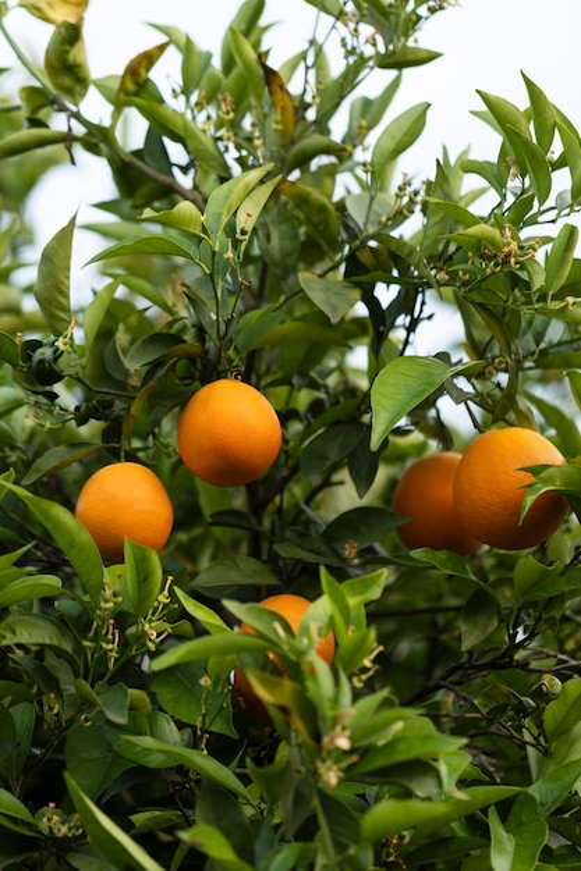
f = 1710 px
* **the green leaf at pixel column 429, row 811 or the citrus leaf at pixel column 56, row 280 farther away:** The citrus leaf.
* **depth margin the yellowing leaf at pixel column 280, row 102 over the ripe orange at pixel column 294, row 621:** 9 inches.
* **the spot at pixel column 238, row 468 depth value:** 46 inches.
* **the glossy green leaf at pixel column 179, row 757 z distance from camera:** 39 inches.
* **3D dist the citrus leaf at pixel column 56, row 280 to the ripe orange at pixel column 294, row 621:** 12 inches.
